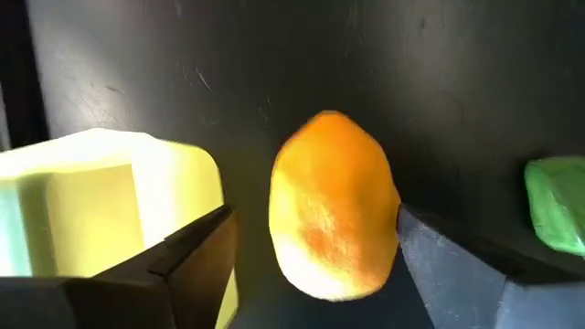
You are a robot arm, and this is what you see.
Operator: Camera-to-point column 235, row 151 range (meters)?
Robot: 0.175 metres.
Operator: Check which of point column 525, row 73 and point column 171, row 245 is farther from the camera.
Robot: Point column 525, row 73.
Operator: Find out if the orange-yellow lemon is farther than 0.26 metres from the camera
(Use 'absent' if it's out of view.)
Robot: No.
